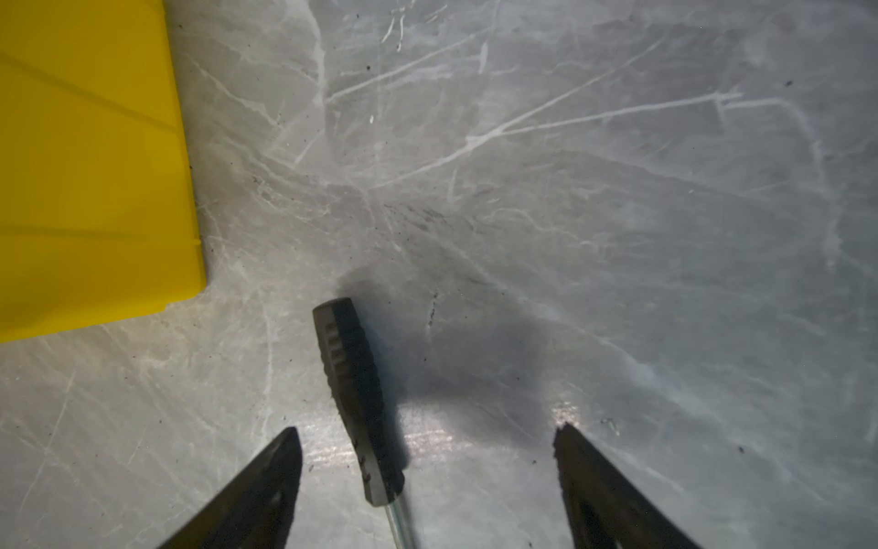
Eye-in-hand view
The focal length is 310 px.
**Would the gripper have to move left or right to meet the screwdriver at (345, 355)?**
The answer is left.

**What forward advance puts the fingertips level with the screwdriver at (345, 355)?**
Looks like 2.5 centimeters.

